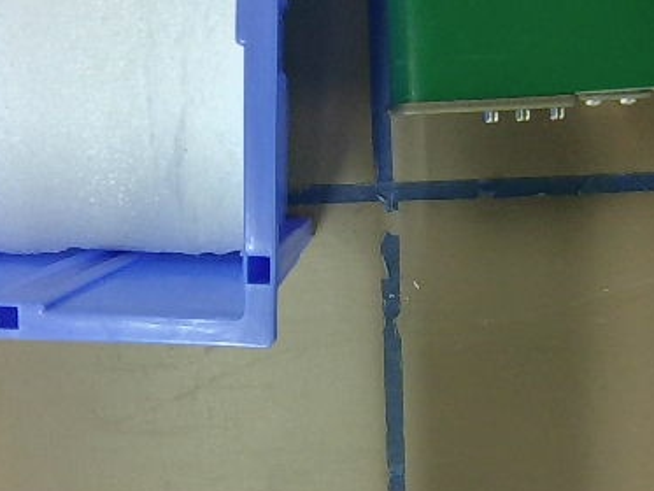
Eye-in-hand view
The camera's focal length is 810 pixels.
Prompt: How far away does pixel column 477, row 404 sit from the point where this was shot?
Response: 44.1 centimeters

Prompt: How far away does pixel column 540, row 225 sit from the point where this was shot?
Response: 42.6 centimeters

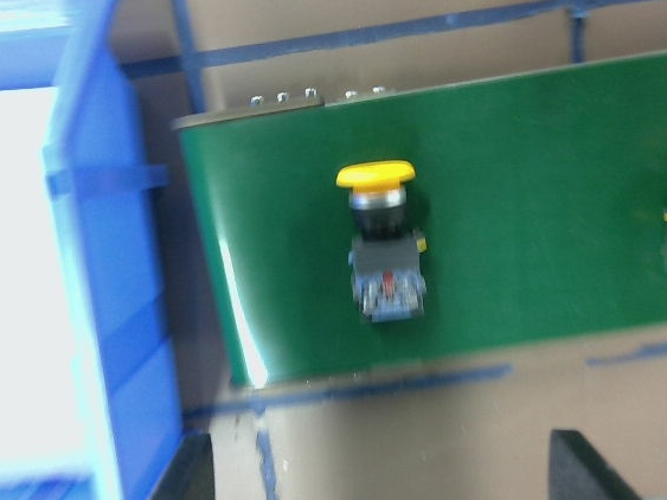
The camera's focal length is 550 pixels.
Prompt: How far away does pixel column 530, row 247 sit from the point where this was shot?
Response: 29.9 centimeters

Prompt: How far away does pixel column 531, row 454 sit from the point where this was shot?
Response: 39.7 centimeters

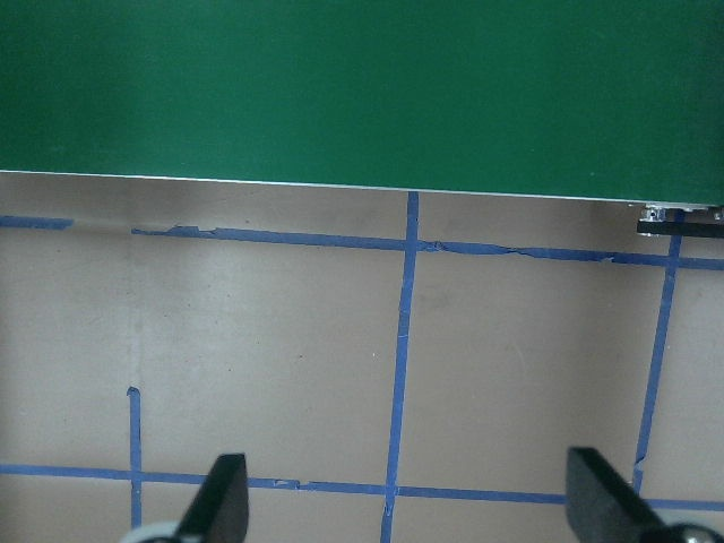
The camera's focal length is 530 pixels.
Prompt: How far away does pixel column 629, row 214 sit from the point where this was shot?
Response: 46.6 centimeters

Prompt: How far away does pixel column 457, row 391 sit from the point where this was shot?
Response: 49.4 centimeters

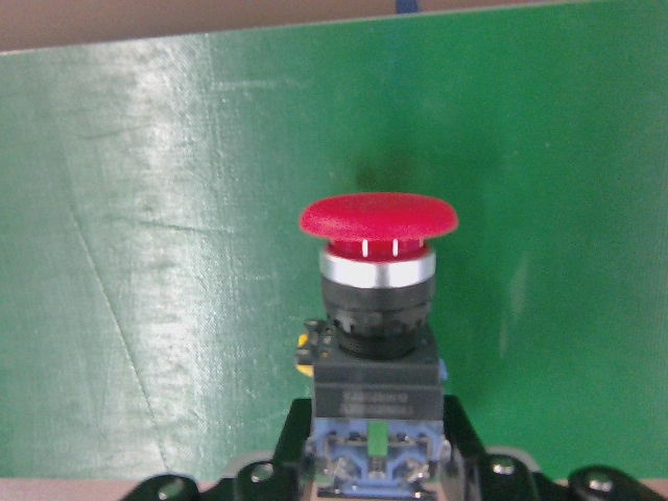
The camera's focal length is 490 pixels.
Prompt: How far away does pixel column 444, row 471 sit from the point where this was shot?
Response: 13.3 centimeters

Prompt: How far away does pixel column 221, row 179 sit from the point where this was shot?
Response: 15.2 centimeters

